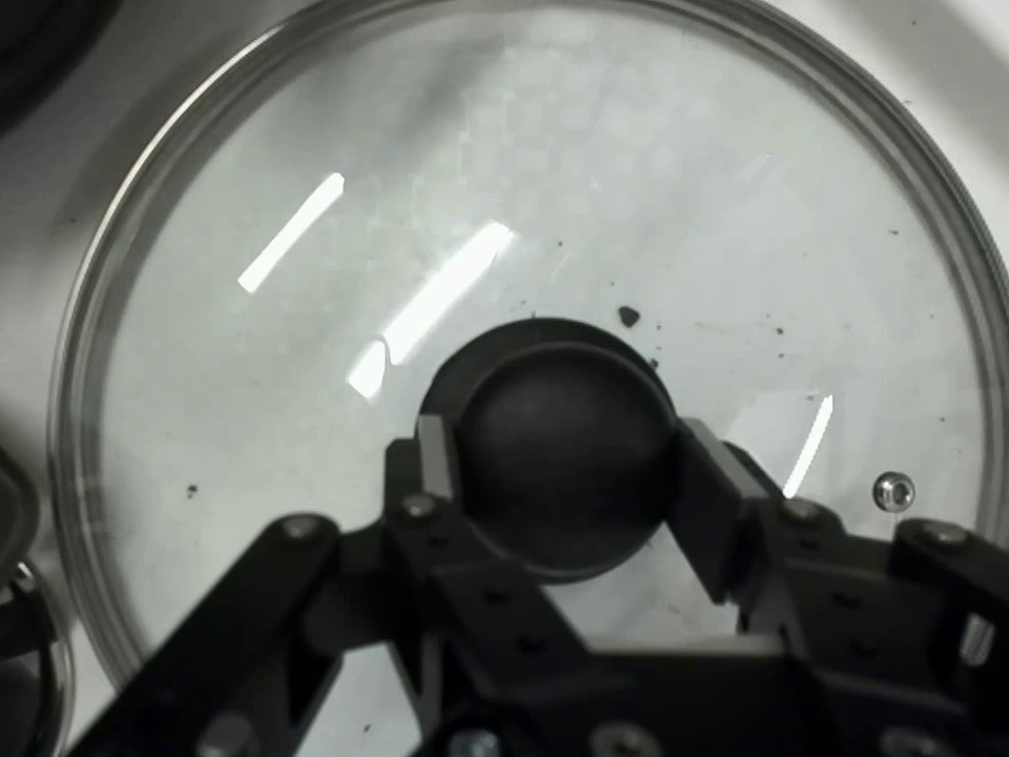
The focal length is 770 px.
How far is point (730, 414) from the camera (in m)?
0.21
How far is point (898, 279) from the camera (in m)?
0.20
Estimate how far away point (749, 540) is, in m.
0.12
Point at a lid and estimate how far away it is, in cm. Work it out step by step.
Position in the image: (448, 169)
Endpoints: (59, 367), (983, 228)
Span in the image = sqrt((983 - 59)^2 + (367 - 228)^2) = 934 px
Actual span ≈ 24.4 cm
Distance from the camera = focal length * actual span / span in the image = 770 * 24.4 / 934 = 20.1 cm
